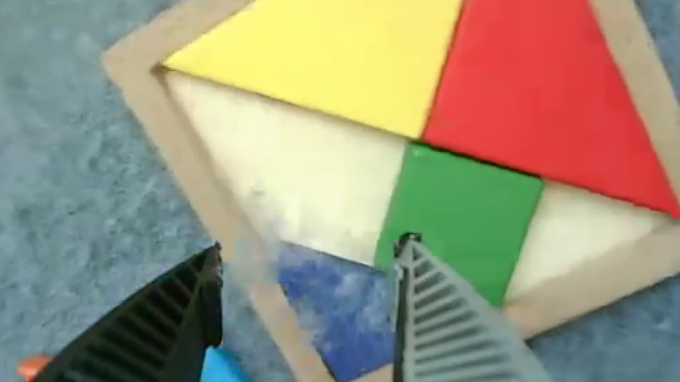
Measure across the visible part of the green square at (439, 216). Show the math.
Physical size ≈ 3.6 cm
Edge pixels: (390, 201), (523, 243)
Size in the image = √((523 - 390)² + (243 - 201)²) = 139 px
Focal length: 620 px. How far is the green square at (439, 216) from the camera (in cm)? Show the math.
Depth = focal length · physical size / size in the image = 620 · 3.6 / 139 = 16.1 cm
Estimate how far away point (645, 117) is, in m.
0.152
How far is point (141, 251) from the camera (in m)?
0.185
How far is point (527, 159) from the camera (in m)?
0.156
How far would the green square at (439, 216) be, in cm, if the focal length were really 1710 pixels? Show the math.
Depth = focal length · physical size / size in the image = 1710 · 3.6 / 139 = 44.3 cm
